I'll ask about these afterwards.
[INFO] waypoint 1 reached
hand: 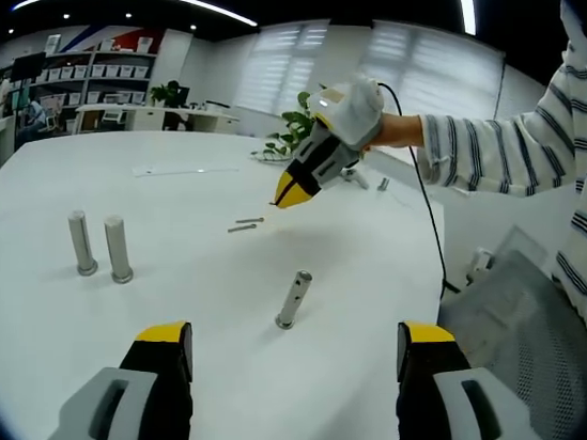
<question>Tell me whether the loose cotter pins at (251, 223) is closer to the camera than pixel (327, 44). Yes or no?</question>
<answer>Yes.</answer>
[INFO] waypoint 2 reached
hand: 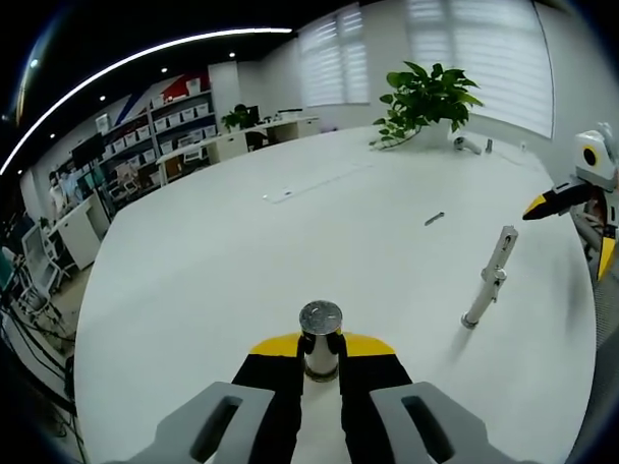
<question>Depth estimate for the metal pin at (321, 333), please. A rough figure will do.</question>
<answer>3 inches.</answer>
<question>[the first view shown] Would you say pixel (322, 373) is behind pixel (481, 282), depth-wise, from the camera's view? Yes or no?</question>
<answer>No.</answer>
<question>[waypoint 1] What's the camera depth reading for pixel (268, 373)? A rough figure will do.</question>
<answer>6 inches.</answer>
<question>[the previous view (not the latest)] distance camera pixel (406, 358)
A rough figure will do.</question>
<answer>3 inches.</answer>
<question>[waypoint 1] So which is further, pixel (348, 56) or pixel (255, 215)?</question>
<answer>Pixel (348, 56).</answer>
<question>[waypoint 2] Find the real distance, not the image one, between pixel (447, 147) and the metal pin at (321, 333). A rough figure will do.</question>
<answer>37 inches.</answer>
